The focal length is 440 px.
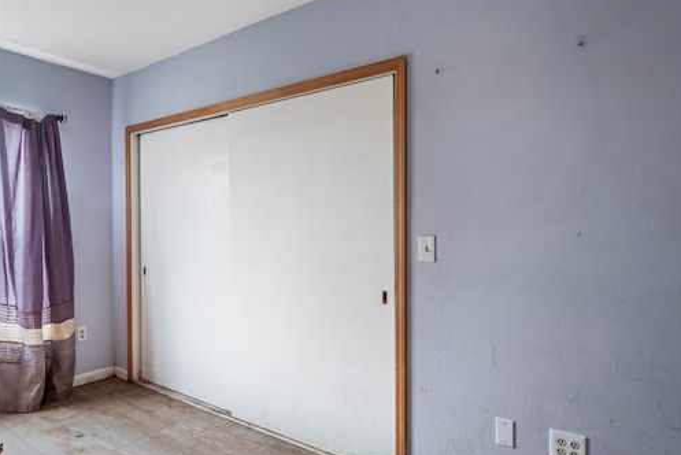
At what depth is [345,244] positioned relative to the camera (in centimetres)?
225

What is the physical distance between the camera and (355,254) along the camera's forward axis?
2.21 meters

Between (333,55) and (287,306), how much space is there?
1.39 meters

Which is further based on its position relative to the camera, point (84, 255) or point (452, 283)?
point (84, 255)

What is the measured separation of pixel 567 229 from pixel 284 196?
1.44 meters

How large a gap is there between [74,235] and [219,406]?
5.60ft

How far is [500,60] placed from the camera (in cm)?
182

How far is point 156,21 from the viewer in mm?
2571

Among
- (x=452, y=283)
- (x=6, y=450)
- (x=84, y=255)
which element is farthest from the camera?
(x=84, y=255)

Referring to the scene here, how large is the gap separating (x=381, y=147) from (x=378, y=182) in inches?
6.8

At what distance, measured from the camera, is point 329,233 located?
2.30m

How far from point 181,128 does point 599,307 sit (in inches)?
108

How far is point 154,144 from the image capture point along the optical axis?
3274 millimetres

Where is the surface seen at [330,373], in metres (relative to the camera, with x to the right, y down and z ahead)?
(-0.05, 0.78, 2.31)

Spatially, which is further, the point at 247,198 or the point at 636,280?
the point at 247,198

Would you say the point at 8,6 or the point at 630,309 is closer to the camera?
the point at 630,309

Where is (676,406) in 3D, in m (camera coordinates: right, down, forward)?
(1.13, 0.61, 1.50)

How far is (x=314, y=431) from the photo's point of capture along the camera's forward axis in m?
2.37

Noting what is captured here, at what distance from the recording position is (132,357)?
11.0 feet

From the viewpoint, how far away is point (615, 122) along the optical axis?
1.61 meters

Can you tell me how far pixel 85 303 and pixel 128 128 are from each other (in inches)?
55.5

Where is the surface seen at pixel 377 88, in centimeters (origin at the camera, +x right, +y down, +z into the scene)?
(18, -67, 214)

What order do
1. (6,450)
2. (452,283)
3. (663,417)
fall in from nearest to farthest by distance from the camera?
1. (663,417)
2. (452,283)
3. (6,450)
